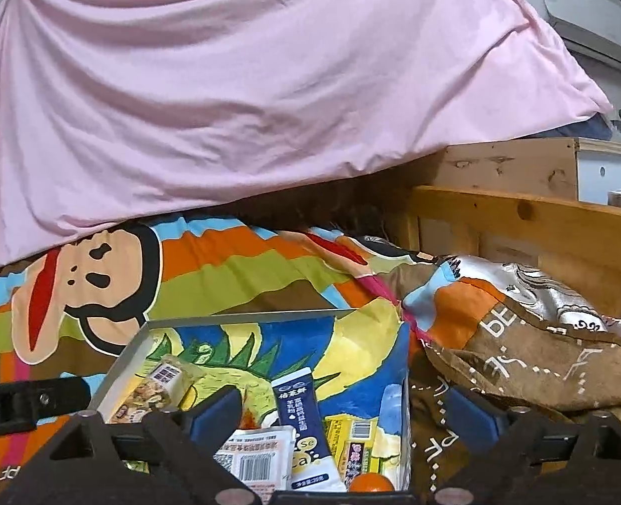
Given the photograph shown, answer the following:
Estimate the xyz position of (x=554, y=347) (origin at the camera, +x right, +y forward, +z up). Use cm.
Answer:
(20.1, 25.3, -7.3)

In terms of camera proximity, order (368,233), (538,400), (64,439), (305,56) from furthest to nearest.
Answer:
1. (368,233)
2. (305,56)
3. (538,400)
4. (64,439)

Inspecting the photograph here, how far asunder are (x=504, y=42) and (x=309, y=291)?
0.585 metres

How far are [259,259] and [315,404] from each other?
26.7cm

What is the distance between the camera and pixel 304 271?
21.29 inches

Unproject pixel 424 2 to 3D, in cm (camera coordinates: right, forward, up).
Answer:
(19.2, 55.6, 47.1)

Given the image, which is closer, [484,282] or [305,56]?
[484,282]

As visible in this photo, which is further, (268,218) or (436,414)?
(268,218)

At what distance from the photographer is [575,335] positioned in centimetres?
24.2

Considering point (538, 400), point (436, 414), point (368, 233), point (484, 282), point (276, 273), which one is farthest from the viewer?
point (368, 233)

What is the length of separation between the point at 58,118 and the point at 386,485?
93.1cm

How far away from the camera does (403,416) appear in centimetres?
27.8

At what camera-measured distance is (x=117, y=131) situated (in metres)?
0.663

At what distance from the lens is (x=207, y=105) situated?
1.988 feet

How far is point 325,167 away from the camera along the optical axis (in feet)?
2.029

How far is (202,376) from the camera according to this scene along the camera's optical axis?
1.350 ft

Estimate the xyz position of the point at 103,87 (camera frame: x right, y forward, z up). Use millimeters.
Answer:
(-440, 646, 360)

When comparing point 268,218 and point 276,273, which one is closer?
point 276,273

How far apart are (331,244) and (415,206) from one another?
18.2 cm

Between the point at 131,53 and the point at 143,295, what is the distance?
52.5 centimetres

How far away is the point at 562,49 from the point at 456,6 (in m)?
0.222

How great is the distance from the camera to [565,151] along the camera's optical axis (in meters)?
0.336

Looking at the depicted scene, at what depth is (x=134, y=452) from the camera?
0.230 ft
